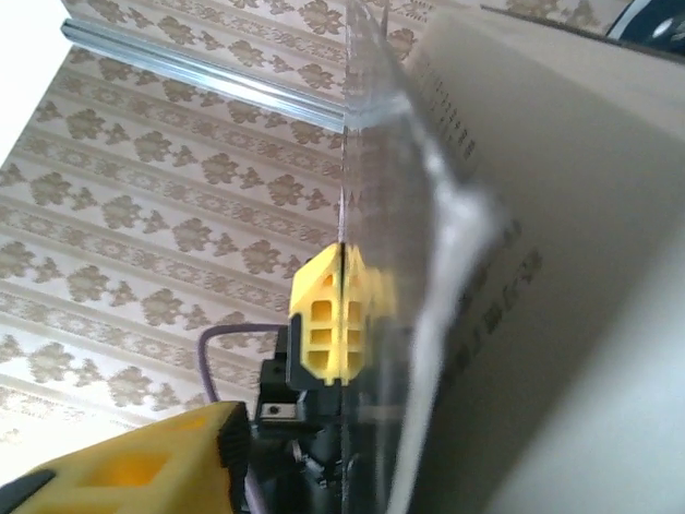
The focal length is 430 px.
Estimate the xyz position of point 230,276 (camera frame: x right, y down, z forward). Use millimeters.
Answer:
(-204, 36, 782)

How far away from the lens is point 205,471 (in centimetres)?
6.8

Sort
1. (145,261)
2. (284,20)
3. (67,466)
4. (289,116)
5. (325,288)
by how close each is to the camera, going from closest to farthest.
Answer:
(67,466), (325,288), (284,20), (145,261), (289,116)

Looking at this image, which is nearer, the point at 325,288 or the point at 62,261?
the point at 325,288

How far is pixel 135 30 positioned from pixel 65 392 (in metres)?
0.674

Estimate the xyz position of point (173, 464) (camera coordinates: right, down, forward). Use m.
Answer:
(-0.026, 0.032, 0.066)

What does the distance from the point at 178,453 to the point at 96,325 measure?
30.79 inches

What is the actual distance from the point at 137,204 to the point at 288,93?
0.359 meters

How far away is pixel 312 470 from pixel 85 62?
36.62 inches

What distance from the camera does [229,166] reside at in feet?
2.726

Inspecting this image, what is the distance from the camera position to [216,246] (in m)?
0.792

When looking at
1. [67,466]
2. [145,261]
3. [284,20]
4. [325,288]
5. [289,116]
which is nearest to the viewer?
[67,466]

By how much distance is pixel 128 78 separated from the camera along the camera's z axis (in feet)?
2.791

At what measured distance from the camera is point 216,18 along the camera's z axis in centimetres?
72.9

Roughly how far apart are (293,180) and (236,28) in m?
0.282

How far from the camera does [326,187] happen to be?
33.22 inches

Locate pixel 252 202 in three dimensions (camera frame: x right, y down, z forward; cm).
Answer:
(-17.2, -10.5, 82.0)

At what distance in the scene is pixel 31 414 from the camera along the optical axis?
27.31 inches

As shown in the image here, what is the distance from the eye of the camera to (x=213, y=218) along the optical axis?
80.4 cm

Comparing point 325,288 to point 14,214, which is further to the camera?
point 14,214

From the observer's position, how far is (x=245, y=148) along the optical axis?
843 millimetres

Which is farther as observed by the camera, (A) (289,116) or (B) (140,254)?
(A) (289,116)

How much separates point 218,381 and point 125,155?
46.1 cm
